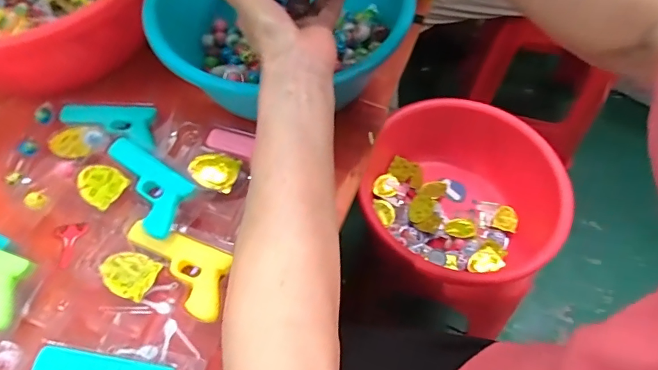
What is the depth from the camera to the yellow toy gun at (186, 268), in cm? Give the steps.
Edge pixels: (127, 233), (227, 273)
Physical span across the line of sight ≈ 9.9 cm
Apparent span = √((227 - 127)² + (273 - 233)²) = 108 px
Focal length ≈ 430 px
Depth = focal length · physical span / apparent span = 430 · 9.9 / 108 = 39.4 cm
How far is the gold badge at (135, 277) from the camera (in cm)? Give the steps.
Edge pixels: (103, 260), (152, 286)
Physical span across the line of sight ≈ 5.0 cm
Apparent span = √((152 - 103)² + (286 - 260)²) = 55 px
Depth = focal length · physical span / apparent span = 430 · 5.0 / 55 = 39.1 cm
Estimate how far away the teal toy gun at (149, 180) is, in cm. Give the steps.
Edge pixels: (108, 148), (184, 200)
Physical span across the line of sight ≈ 9.1 cm
Apparent span = √((184 - 108)² + (200 - 148)²) = 92 px
Depth = focal length · physical span / apparent span = 430 · 9.1 / 92 = 42.5 cm
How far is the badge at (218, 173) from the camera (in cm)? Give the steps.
Edge pixels: (190, 162), (237, 179)
Physical span across the line of sight ≈ 5.1 cm
Apparent span = √((237 - 190)² + (179 - 162)²) = 50 px
Depth = focal length · physical span / apparent span = 430 · 5.1 / 50 = 43.9 cm
